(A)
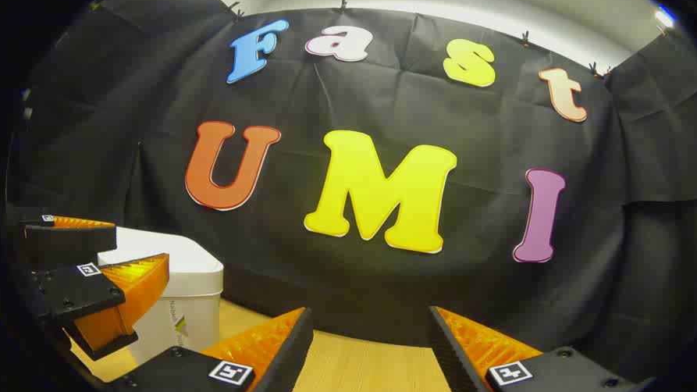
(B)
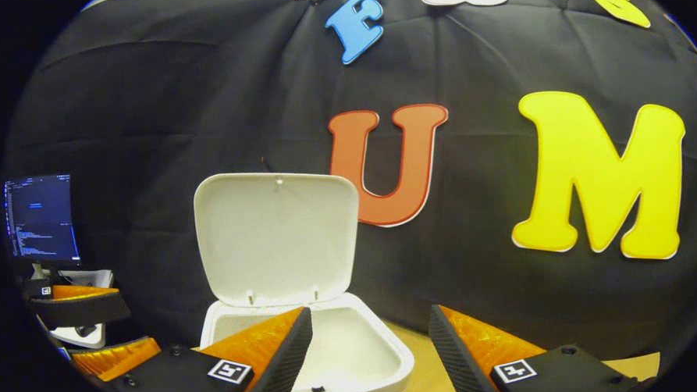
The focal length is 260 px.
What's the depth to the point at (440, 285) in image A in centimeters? Somewhere near 60.0 centimetres.
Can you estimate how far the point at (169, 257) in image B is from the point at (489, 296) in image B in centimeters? About 104.9 centimetres.
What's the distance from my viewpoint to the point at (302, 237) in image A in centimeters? Depth: 66.0 centimetres.
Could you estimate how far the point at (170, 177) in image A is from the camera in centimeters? Roughly 73.7 centimetres from the viewpoint.
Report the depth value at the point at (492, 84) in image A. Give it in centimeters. Maybe 67.0 centimetres.
